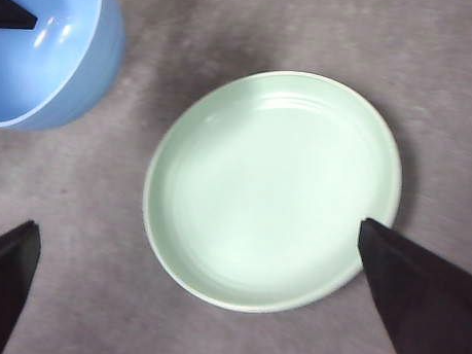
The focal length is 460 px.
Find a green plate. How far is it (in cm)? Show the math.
Pixel: (267, 175)
Edge pixels: (199, 296), (342, 84)
Span in the image = sqrt((342 - 199)^2 + (296 - 84)^2) = 256 px
Real span: about 19.6 cm
Distance from the camera = focal length * real span / span in the image = 460 * 19.6 / 256 = 35.2 cm
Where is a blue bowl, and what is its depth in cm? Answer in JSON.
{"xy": [37, 78], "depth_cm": 40.9}
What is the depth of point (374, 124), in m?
0.346
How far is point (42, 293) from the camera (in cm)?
40.6
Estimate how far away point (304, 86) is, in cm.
39.1
